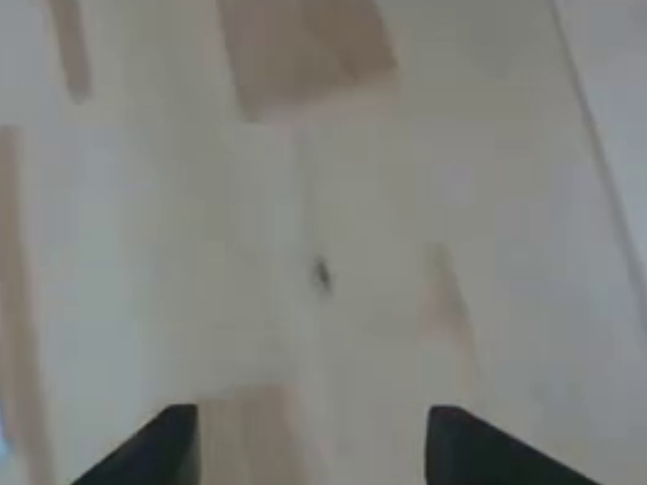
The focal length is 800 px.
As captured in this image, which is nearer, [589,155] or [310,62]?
[589,155]

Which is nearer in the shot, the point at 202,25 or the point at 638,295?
the point at 638,295

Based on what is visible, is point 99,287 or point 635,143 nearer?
point 635,143

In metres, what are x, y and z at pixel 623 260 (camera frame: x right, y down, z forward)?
(0.073, 0.005, 0.205)

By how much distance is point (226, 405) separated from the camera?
216 mm

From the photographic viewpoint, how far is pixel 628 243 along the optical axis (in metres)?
0.205

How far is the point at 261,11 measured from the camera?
0.240 m

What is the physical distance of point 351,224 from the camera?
0.221 m

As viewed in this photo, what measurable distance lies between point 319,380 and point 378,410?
0.017m

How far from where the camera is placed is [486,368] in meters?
0.206

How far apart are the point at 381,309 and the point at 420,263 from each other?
0.016 metres

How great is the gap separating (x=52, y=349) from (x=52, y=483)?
0.040 meters

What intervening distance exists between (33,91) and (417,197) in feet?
0.419

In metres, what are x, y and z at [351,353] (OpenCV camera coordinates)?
(0.007, 0.030, 0.213)

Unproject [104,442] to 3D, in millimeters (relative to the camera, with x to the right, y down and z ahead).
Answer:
(-63, 58, 221)

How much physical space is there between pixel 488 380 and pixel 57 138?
14.8 cm

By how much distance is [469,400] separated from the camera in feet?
0.671

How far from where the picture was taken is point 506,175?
21.5 cm

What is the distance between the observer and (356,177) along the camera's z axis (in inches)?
8.79

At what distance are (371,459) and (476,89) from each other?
0.102 meters

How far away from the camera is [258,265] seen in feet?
0.732
